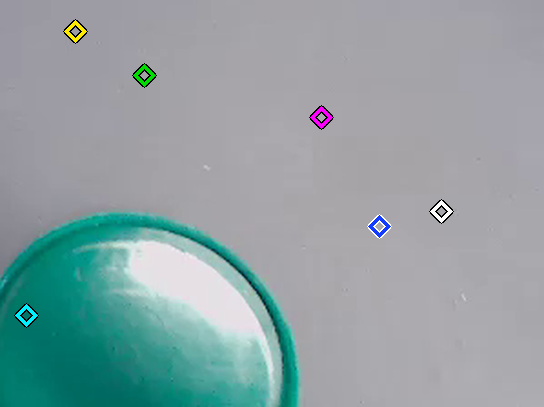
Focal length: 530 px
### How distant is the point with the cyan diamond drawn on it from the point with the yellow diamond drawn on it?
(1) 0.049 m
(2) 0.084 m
(2) 0.084 m

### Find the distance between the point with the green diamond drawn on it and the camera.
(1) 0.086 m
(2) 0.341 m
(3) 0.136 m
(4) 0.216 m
(3) 0.136 m

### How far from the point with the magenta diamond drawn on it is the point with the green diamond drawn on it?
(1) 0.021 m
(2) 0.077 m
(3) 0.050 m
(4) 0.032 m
(3) 0.050 m

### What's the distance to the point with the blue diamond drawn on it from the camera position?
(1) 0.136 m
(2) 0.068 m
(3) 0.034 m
(1) 0.136 m

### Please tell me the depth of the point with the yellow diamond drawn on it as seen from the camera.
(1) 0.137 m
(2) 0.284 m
(1) 0.137 m

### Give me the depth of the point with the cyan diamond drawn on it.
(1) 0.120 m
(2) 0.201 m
(1) 0.120 m

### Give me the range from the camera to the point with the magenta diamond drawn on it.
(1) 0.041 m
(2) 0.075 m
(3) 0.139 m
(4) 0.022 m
(3) 0.139 m

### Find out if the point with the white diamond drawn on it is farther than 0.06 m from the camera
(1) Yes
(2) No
(1) Yes

